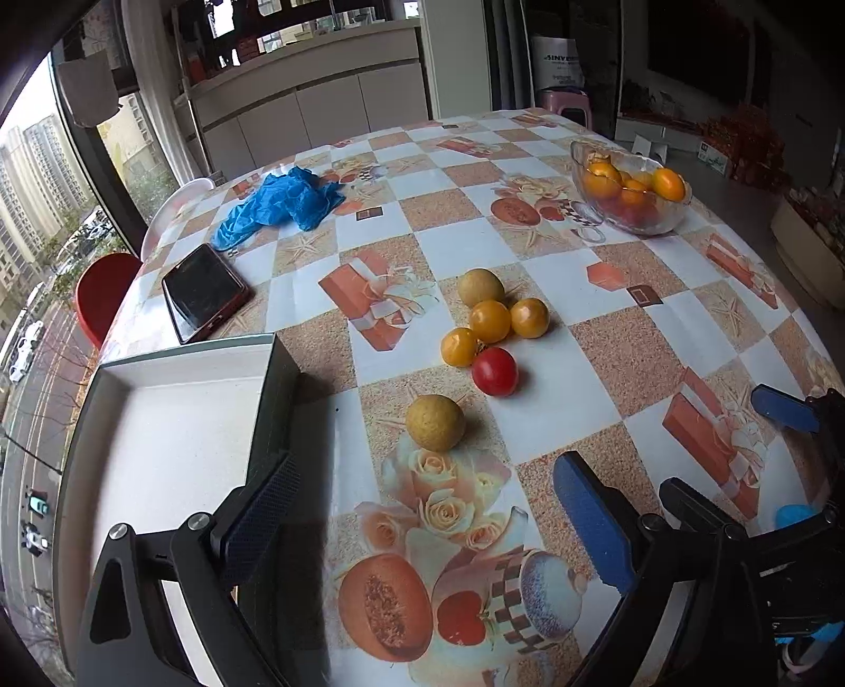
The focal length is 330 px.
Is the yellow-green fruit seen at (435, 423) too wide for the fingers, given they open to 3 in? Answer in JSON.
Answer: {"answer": false}
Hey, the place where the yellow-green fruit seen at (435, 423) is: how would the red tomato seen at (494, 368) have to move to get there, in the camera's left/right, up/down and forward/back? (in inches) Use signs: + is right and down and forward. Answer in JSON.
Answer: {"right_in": -1.1, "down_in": 0.9, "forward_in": -0.7}
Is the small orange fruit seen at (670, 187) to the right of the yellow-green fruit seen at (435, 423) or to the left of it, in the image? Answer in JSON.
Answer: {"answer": "right"}
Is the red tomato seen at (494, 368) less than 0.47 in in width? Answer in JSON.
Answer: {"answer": false}
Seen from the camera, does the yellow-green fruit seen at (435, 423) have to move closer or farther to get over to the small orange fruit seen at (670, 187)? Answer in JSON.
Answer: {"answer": "farther"}
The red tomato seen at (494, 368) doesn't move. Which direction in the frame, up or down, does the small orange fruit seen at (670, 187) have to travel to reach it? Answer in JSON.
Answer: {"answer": "down"}
